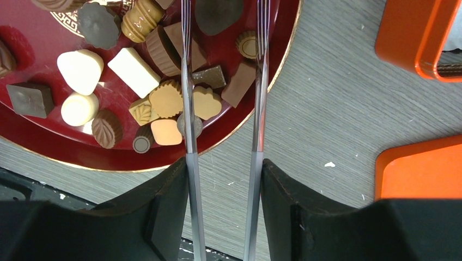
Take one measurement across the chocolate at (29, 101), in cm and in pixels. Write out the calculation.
True size ≈ 2.8 cm
Edge pixels: (27, 115), (32, 83)
Apparent size = sqrt((32 - 27)^2 + (115 - 83)^2) = 32 px
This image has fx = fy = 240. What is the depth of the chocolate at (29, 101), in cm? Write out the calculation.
Distance from the camera = focal length * true size / apparent size = 240 * 2.8 / 32 = 21.0 cm
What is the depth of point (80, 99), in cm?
20.1
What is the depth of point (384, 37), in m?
0.171
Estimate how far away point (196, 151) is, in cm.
13.4
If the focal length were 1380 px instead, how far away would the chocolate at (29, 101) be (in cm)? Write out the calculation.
Distance from the camera = focal length * true size / apparent size = 1380 * 2.8 / 32 = 120.7 cm
